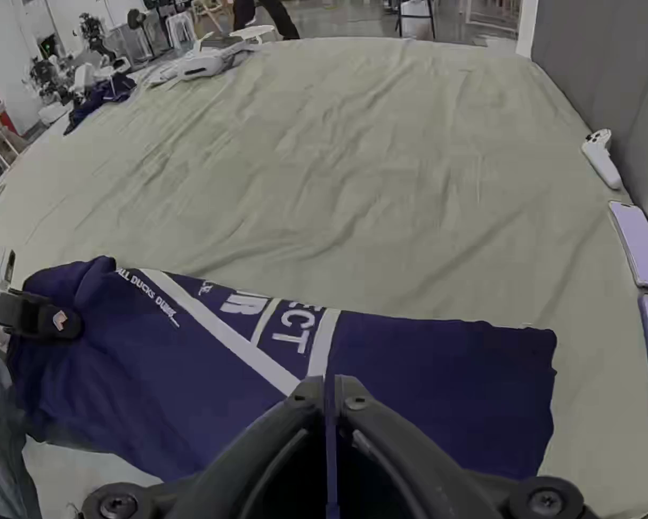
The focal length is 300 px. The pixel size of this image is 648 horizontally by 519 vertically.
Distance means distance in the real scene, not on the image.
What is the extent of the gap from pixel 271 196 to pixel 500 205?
0.290 meters

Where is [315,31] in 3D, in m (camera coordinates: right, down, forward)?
(-0.115, -2.603, 2.833)

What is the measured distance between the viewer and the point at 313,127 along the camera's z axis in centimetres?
47.0

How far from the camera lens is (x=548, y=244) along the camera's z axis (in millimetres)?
285

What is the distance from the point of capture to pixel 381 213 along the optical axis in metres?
0.342

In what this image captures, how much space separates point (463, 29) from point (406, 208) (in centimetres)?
379.6

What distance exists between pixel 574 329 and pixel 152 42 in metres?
5.687

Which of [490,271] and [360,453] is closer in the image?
[360,453]

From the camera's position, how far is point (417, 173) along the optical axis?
375 mm

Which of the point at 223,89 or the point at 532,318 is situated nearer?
the point at 532,318

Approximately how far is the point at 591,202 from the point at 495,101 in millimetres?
298

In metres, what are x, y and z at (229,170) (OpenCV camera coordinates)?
(-0.142, -0.132, 0.428)

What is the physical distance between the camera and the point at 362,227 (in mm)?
333

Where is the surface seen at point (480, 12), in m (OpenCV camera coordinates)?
(2.415, -3.808, 3.214)

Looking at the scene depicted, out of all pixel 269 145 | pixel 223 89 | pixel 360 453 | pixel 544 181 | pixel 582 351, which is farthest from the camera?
pixel 223 89

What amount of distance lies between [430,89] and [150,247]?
0.577 meters

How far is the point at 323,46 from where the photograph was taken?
2.580ft

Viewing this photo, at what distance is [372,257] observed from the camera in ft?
1.011

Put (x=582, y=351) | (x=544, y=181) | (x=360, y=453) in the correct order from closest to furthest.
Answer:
(x=360, y=453), (x=582, y=351), (x=544, y=181)

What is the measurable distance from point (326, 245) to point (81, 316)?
0.304 metres

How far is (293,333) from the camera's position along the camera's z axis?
9.58 inches

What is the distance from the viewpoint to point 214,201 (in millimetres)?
392

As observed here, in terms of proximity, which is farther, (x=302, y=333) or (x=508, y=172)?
(x=508, y=172)
